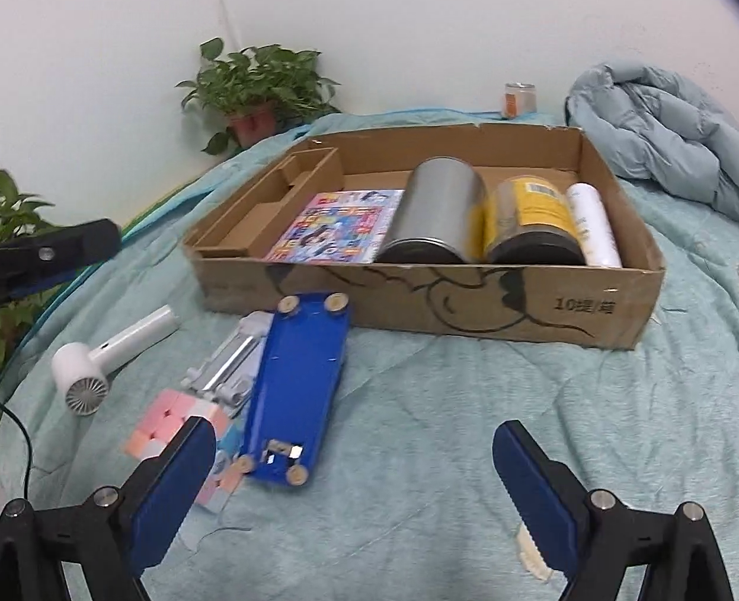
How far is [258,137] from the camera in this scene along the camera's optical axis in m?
1.028

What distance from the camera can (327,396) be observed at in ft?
0.748

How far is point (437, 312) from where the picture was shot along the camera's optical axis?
280 mm

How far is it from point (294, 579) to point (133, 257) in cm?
54.1

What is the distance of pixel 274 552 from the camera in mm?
176

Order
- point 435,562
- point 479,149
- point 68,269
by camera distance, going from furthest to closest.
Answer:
point 479,149, point 435,562, point 68,269

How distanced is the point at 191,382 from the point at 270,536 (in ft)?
0.526

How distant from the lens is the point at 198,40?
34.13 inches

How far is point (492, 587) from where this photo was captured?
14.1cm

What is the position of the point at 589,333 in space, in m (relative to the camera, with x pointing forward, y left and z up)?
(0.245, -0.171, -0.024)

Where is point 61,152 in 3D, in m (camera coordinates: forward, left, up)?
(0.584, 0.727, 0.365)

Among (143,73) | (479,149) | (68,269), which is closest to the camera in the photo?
(68,269)

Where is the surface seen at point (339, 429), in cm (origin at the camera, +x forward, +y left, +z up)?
(24.4, 2.1, -9.0)

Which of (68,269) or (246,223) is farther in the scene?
(246,223)

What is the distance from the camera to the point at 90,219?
70.3 centimetres

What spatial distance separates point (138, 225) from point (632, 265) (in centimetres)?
72.7

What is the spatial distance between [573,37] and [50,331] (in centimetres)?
133.5

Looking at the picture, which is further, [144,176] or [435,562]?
[144,176]

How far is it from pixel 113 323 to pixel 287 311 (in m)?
0.313

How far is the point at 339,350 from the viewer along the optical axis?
24.6 centimetres

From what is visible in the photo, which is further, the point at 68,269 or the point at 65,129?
the point at 65,129

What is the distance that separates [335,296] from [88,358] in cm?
27.3

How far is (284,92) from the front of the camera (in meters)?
0.890
